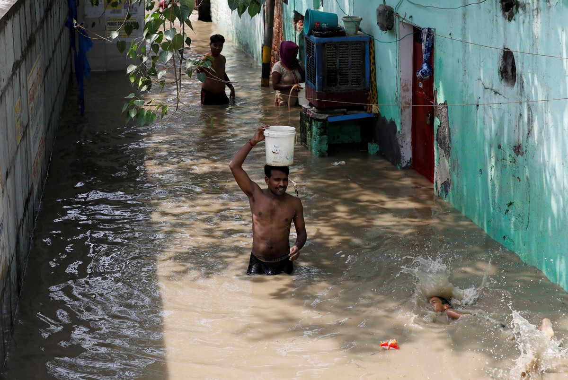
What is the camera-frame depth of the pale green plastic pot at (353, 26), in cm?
959.4
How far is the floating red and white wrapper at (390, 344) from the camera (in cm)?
501.2
